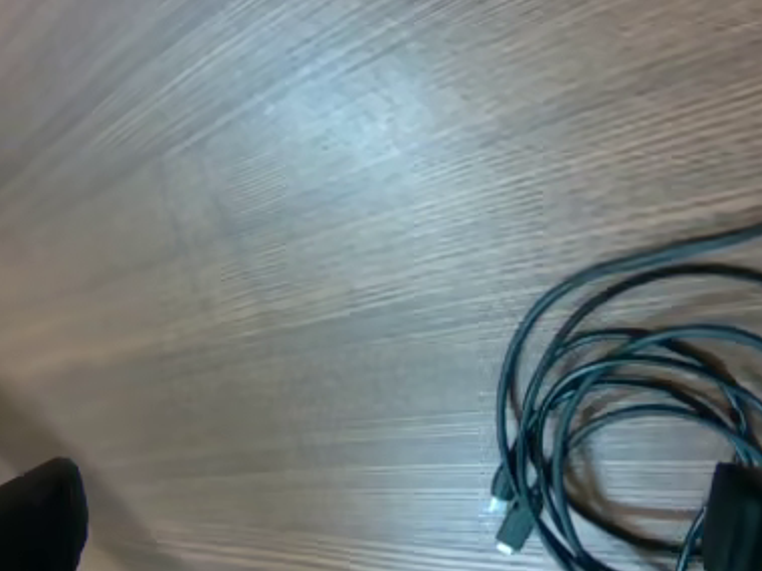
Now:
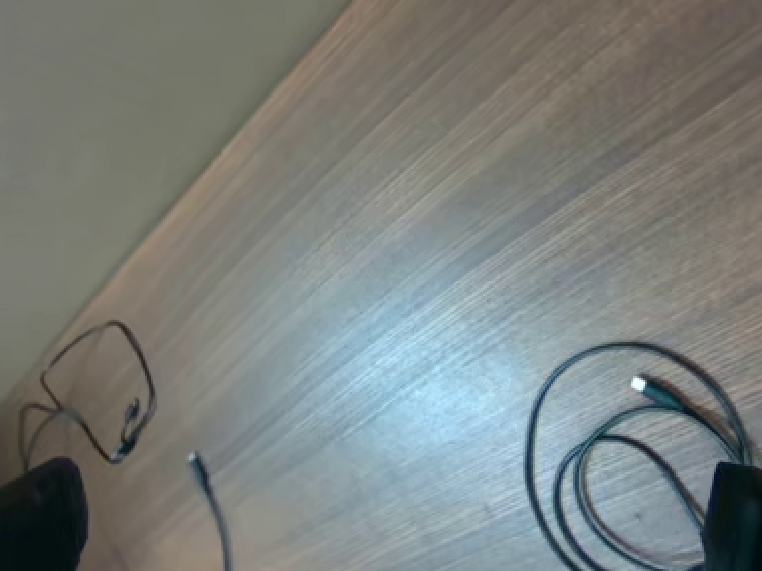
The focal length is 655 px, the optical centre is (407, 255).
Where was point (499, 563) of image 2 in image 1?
[357, 367]
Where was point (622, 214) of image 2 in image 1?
out of view
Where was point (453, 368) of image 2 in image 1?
[330, 75]
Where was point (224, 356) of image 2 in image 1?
[1, 14]
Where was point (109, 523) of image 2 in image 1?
out of view
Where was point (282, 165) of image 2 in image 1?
out of view
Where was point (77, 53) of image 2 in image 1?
out of view
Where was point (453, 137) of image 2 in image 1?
out of view
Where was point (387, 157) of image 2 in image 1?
out of view
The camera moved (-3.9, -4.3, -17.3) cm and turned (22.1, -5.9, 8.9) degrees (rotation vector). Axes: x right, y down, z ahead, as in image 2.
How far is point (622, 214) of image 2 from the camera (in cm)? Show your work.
Same point in image 1: out of view, so can't triangulate
Depth by eye ≈ 38.9 cm
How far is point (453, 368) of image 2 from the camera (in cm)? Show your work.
Same point in image 1: (330, 75)
Lens distortion: small
Corrected for the turn = (330, 75) rotated by (-22.1, 5.9, -8.9) degrees = (393, 340)
Disparity in x = 393 - 453 = -60 px
Pixels from centre = 393 - 407 = -14 px
Depth = (focal length * move right - pixels from centre * move ahead) / disparity = (655 * (-3.9) - (-14) * (-17.3)) / (-60) = (-2554.5 - 242.2) / (-60) = -2796.7 / (-60) = 46.6 cm
